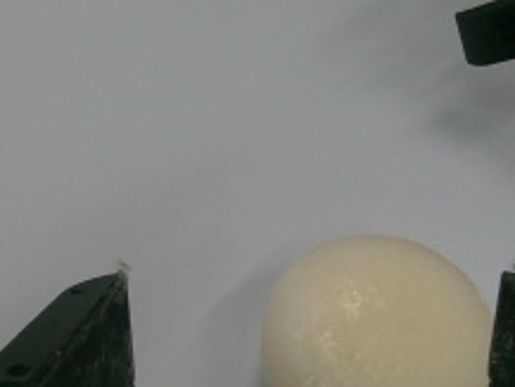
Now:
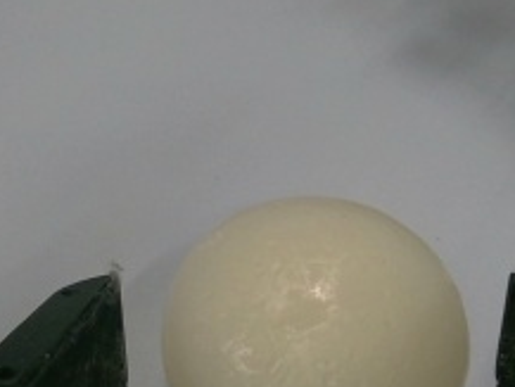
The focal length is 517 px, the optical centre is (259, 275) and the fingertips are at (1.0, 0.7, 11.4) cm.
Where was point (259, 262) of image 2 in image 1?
[339, 281]
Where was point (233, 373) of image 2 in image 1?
[326, 361]
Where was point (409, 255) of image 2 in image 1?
[450, 277]
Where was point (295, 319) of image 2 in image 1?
[368, 323]
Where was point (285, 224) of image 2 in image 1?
[355, 253]
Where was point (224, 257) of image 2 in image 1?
[312, 277]
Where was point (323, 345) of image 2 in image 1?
[390, 342]
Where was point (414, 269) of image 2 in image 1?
[454, 287]
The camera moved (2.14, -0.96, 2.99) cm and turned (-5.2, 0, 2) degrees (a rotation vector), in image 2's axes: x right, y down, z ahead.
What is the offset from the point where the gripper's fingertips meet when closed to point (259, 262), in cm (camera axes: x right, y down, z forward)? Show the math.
In image 1: (339, 281)
Lens distortion: small
Without the rotation = (339, 281) rotated by (5.2, 0, -2) degrees = (339, 231)
Disparity in x = 339 − 259 = 80 px
Pixels from centre = 339 − 259 = 80 px
Depth = (focal length × move right − pixels from centre × move ahead) ÷ disparity = (517 × 2.14 − 80 × 2.99) ÷ 80 = (1106.38 − 239.2) ÷ 80 = 867.18 ÷ 80 = 10.8 cm
Right of the camera = (x − centre x) × depth ÷ focal length = (259 − 259) × 10.8 ÷ 517 = 0.0 cm
Down from the camera = (y − centre y) × depth ÷ focal length = (262 − 275) × 10.8 ÷ 517 = -0.3 cm
Offset = (right, down, depth) − fingertips = (0.0, -0.3, 10.8) − (1.0, 0.7, 11.4) = (-1.0, -1.0, -0.6) cm
If I closed now, would that point be between the fingertips? maybe
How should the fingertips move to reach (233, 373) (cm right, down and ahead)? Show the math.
In image 1: (326, 361)
Lens distortion: small
Without the rotation = (326, 361) rotated by (5.2, 0, -2) degrees = (327, 311)
Disparity in x = 327 − 233 = 94 px
Pixels from centre = 327 − 259 = 68 px
Depth = (focal length × move right − pixels from centre × move ahead) ÷ disparity = (517 × 2.14 − 68 × 2.99) ÷ 94 = (1106.38 − 203.32) ÷ 94 = 903.06 ÷ 94 = 9.6 cm
Right of the camera = (x − centre x) × depth ÷ focal length = (233 − 259) × 9.6 ÷ 517 = -0.5 cm
Down from the camera = (y − centre y) × depth ÷ focal length = (373 − 275) × 9.6 ÷ 517 = 1.8 cm
Offset = (right, down, depth) − fingertips = (-0.5, 1.8, 9.6) − (1.0, 0.7, 11.4) = (-1.5, 1.1, -1.8) cm
If I closed now, would that point be between the fingertips? yes
